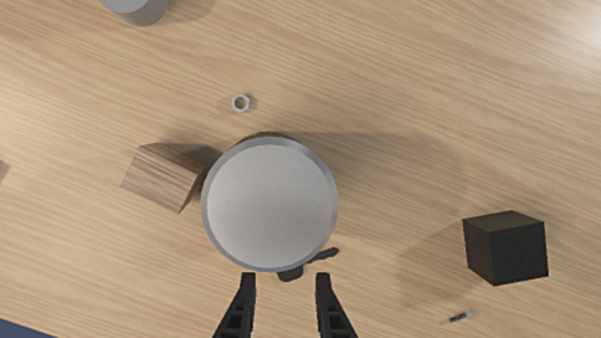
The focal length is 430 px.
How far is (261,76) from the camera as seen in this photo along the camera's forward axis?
32.6 cm

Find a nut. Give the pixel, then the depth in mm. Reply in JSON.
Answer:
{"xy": [234, 101], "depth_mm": 319}

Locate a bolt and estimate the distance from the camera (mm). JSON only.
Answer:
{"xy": [462, 316], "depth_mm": 355}

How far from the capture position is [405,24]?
1.083 feet

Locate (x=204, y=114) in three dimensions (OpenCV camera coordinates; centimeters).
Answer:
(-7.3, -4.1, 32.5)

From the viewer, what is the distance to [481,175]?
349 mm

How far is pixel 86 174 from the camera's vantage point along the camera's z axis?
32.3cm

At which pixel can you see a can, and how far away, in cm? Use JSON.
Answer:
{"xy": [270, 203], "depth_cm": 22.6}

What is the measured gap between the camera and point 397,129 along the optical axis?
1.112ft

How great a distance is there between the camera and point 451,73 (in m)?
0.337

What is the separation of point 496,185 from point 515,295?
0.095 m

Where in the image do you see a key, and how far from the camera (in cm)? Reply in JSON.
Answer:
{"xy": [299, 271], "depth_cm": 34.2}

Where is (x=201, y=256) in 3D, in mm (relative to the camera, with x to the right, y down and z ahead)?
(-78, 69, 338)

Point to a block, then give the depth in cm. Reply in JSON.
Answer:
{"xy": [163, 177], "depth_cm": 28.4}

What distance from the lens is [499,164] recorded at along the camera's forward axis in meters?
0.349

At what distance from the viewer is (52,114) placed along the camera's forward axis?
316mm

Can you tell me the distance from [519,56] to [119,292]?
36.2 centimetres
